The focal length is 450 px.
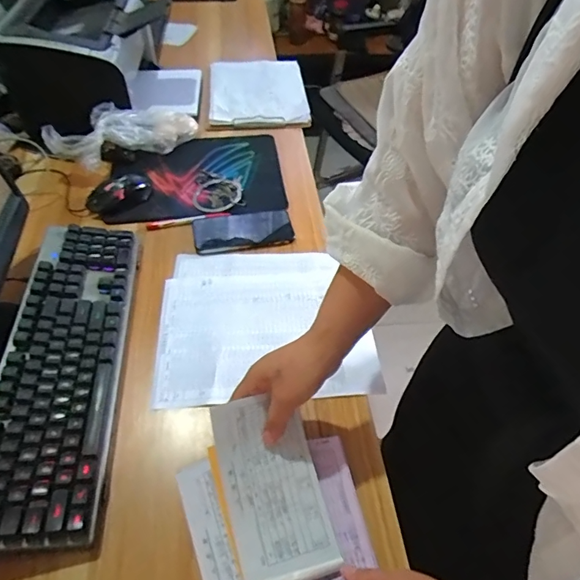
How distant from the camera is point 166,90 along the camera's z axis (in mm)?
1029

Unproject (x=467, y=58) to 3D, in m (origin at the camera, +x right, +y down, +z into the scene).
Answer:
(0.108, -0.141, 0.274)

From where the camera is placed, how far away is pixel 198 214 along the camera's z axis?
761 millimetres

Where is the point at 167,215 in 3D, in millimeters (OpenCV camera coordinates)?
(-208, -127, 767)

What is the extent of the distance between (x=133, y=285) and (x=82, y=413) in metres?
0.201

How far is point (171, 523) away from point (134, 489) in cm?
5.5

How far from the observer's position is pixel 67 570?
1.447 feet

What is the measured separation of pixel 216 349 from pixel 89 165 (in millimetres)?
449

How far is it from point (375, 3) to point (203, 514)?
232.3 centimetres

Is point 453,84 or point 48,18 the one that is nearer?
point 453,84

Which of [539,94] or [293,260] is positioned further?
[293,260]

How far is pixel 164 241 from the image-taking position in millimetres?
749

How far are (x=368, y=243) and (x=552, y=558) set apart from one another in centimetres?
29.1

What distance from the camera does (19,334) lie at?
542 mm

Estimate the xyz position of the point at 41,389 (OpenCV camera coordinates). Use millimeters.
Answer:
(-280, 112, 506)

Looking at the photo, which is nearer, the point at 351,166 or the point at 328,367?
the point at 328,367

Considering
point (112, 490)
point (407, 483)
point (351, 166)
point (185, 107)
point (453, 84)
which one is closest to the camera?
point (453, 84)

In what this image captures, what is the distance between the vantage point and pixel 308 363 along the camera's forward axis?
42.5 cm

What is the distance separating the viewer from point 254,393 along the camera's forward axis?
1.481ft

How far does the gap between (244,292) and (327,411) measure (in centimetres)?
21.8

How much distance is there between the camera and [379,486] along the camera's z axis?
0.495m

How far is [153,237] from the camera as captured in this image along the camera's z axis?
75.1 centimetres

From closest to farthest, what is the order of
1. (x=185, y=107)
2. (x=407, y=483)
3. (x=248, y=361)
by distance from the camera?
1. (x=248, y=361)
2. (x=407, y=483)
3. (x=185, y=107)
